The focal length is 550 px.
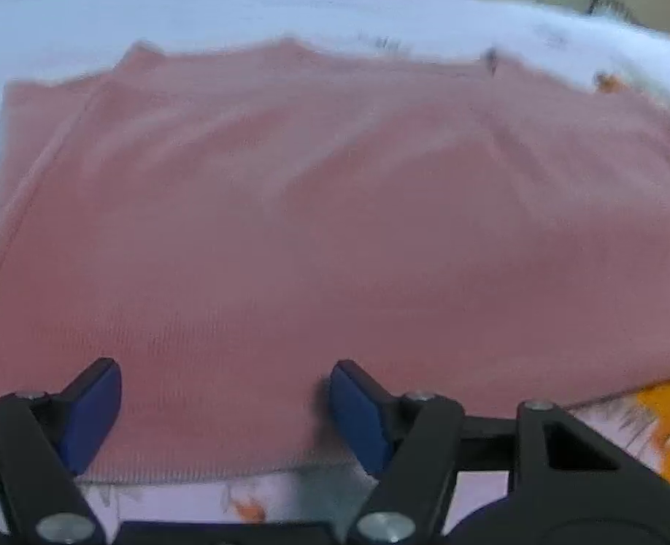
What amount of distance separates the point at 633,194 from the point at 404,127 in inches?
5.35

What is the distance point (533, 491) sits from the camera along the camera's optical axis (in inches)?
2.78

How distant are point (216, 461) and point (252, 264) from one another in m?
0.068

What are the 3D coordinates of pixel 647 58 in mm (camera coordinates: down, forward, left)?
(-253, 555, -408)

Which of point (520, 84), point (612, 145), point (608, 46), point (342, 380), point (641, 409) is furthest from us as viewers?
point (608, 46)

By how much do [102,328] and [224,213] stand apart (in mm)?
66

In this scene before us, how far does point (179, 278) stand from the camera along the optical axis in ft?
0.544

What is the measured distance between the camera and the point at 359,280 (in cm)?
18.0

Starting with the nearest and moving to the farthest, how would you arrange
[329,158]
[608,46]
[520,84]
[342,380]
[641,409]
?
[342,380] → [641,409] → [329,158] → [520,84] → [608,46]

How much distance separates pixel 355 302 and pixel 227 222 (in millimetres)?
55

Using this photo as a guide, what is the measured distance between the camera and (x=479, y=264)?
0.649 feet

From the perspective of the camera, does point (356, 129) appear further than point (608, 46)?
No

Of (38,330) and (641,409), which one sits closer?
(38,330)

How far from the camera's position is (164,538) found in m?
0.058

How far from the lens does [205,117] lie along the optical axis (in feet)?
0.797

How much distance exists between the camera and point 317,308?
0.169 metres

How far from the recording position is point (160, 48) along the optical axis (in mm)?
321

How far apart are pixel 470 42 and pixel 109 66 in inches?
12.07

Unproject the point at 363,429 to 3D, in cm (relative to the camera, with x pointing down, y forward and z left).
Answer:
(3.6, 11.9, -0.7)

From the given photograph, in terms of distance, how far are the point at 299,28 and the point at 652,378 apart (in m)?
0.344

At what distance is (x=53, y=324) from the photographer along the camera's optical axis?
0.143 metres

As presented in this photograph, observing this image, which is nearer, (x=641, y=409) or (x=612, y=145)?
(x=641, y=409)

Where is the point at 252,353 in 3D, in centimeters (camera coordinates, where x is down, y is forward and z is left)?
(2.3, 15.4, 2.3)
